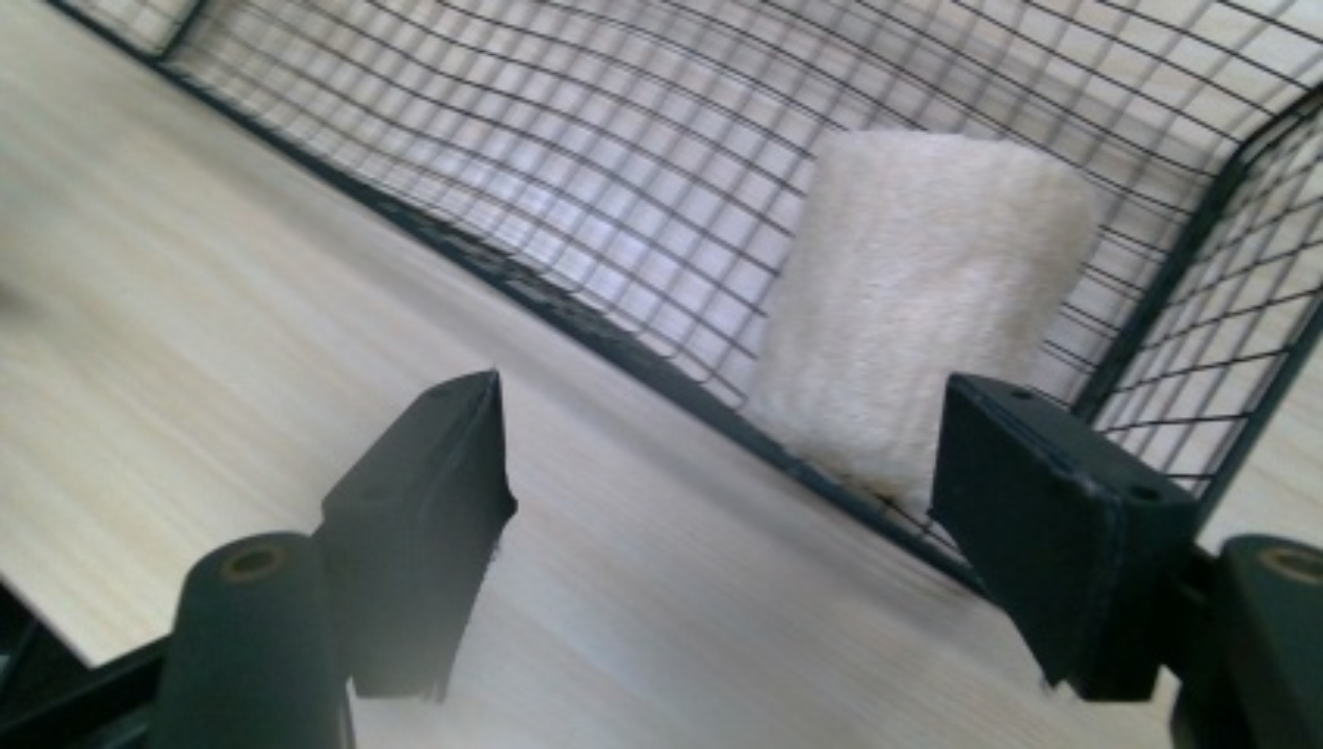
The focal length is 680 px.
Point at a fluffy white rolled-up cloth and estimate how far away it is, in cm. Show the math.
Location: (922, 294)
Endpoints: (828, 472), (982, 141)
Apparent span = √((982 - 828)² + (472 - 141)²) = 365 px
Real span ≈ 7.8 cm
Depth = focal length × real span / apparent span = 680 × 7.8 / 365 = 14.5 cm
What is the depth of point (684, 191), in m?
0.225
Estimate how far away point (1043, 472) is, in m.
0.076
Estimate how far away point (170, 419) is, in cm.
25.4
